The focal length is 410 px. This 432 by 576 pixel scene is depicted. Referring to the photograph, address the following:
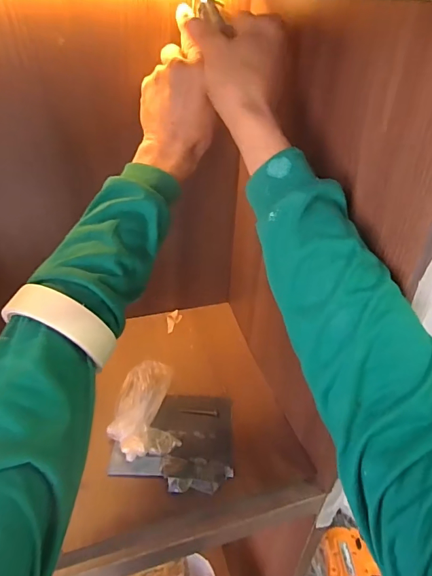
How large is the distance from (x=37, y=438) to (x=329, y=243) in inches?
8.97

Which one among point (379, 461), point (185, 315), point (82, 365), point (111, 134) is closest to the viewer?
point (379, 461)

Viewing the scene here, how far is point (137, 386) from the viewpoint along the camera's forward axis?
1.673 feet

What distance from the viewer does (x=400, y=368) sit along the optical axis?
250 millimetres

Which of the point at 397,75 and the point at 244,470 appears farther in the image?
the point at 244,470

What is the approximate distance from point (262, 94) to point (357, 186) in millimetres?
103

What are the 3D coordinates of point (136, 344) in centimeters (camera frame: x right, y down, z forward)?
(-11.4, 8.2, 58.9)

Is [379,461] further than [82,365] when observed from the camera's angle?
No

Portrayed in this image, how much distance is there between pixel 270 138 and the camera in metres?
0.318

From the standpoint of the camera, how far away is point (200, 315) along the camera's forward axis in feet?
2.158

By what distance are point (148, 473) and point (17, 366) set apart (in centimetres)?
23.1

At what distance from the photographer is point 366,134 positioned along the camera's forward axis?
0.969ft

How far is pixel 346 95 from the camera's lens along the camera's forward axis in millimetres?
313

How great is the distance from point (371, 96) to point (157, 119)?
0.644 ft

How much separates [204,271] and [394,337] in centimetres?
40.0

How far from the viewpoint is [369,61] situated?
0.285 m

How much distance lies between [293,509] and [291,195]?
0.324 m

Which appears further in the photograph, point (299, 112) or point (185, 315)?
point (185, 315)

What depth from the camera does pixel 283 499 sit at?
1.411 ft

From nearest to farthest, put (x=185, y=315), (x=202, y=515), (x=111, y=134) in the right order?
(x=202, y=515) < (x=111, y=134) < (x=185, y=315)

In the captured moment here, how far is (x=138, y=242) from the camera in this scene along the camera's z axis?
1.200ft

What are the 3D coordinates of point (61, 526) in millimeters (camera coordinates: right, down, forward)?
(-100, 155, 265)

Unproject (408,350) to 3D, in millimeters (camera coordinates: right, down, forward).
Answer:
(119, 39, 253)
